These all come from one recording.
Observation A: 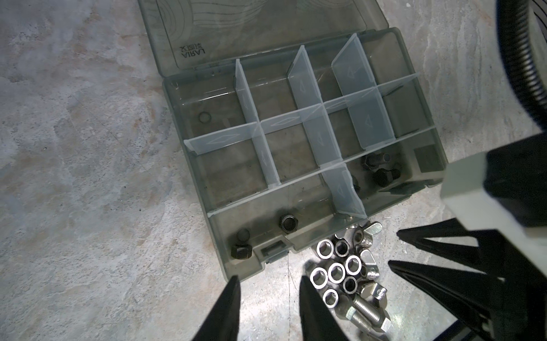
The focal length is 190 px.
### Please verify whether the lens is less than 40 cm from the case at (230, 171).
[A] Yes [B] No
A

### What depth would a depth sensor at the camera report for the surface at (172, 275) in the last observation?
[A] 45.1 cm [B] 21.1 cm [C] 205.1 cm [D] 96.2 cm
B

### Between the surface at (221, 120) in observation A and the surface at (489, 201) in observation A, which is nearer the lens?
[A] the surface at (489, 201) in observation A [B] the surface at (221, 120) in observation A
A

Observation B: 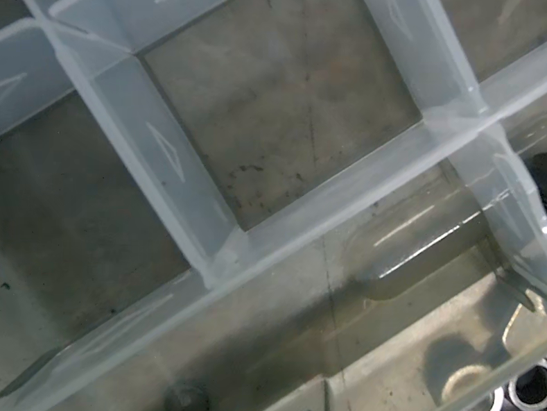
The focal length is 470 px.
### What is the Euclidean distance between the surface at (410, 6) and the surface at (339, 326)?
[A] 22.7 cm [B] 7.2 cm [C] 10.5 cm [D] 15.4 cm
C

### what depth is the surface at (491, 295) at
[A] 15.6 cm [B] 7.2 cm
A

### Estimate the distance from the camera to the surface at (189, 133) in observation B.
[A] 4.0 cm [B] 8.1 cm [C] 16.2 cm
C

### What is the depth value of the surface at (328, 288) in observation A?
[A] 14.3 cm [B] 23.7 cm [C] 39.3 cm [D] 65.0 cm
B

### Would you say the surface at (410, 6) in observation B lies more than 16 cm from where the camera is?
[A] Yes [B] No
B

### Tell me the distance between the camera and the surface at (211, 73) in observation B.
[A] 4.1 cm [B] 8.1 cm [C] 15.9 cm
C

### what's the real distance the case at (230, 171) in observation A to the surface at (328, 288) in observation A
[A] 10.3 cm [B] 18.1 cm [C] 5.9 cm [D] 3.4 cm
B

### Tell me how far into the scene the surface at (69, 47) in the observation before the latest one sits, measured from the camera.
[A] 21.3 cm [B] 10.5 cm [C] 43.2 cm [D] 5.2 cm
A

